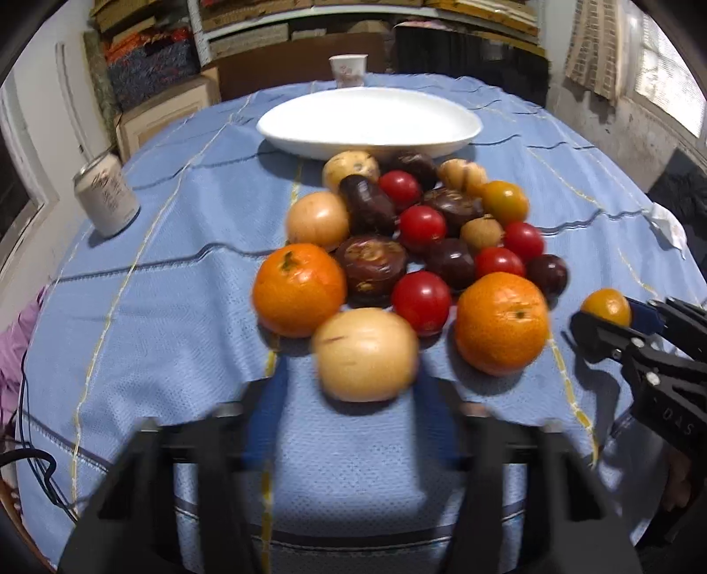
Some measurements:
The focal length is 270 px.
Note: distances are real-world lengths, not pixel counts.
The vector from the spot at pixel (556, 145) to the spot at pixel (188, 159) has a length of 55 centimeters.
The estimated depth of the spot at pixel (308, 226) from the camera is 16 centimeters.
Seen from the camera, of the spot at pixel (261, 481) and the spot at pixel (398, 125) the further one is the spot at pixel (398, 125).
Taking depth into account, the spot at pixel (261, 481) and the spot at pixel (348, 411) are 5 centimeters apart.
